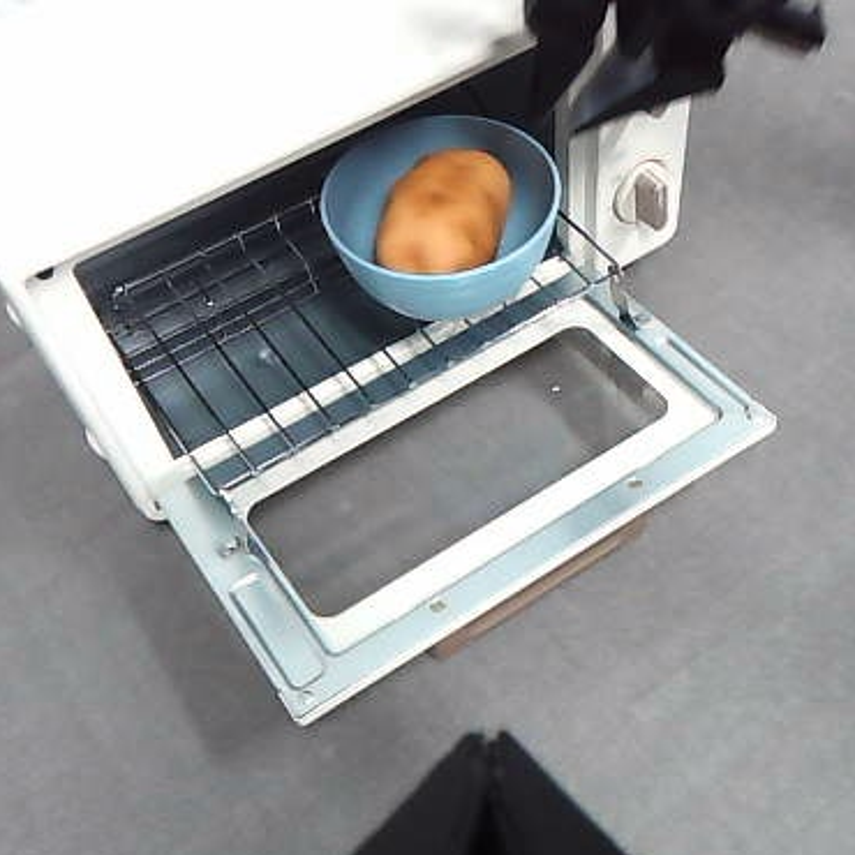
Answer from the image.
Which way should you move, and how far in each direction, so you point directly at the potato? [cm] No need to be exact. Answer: Shift 2 centimetres left and 5 centimetres up.
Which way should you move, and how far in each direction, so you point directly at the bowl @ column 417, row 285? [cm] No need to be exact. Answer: Shift 3 centimetres left and 2 centimetres up.
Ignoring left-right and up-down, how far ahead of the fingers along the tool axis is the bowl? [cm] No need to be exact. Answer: 42 centimetres.
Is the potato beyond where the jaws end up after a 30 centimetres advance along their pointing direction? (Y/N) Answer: Y
